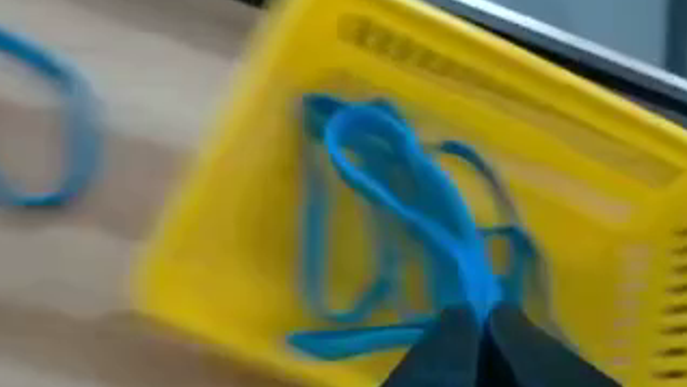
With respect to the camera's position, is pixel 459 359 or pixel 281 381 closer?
pixel 459 359

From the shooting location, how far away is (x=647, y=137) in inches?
8.44

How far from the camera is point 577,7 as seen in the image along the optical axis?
146.7cm

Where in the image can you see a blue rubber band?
(405, 204)

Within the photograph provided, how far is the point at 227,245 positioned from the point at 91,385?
55 millimetres

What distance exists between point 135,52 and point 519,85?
130 millimetres

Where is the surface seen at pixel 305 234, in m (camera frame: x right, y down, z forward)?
(-0.011, 0.013, 0.230)

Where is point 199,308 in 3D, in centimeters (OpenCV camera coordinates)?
(-4.2, 3.4, 21.3)

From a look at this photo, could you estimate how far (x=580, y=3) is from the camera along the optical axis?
58.04 inches

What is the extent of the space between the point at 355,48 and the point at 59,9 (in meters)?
0.103

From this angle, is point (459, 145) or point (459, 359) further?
point (459, 145)

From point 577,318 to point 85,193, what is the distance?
0.166 m

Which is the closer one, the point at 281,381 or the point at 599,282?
the point at 281,381

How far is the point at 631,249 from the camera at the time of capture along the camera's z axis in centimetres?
24.2

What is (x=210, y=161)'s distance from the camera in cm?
17.6

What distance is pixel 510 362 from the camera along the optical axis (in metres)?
0.080

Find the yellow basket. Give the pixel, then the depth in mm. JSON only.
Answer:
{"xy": [597, 171], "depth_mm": 234}

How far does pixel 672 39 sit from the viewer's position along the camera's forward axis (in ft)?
4.896

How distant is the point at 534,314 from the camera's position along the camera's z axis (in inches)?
9.09
